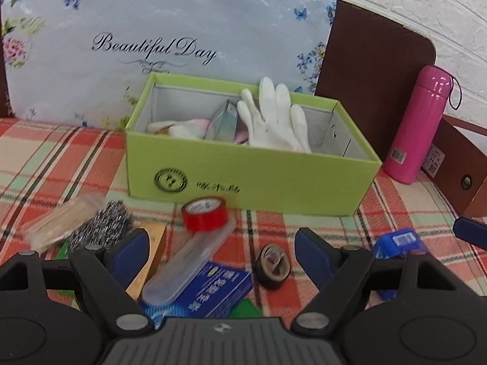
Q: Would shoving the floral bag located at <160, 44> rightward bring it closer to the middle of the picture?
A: yes
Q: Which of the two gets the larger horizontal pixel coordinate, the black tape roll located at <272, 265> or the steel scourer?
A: the black tape roll
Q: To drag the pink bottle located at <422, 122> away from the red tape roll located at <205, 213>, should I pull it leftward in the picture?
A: no
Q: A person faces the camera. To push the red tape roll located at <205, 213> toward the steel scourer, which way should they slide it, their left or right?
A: right
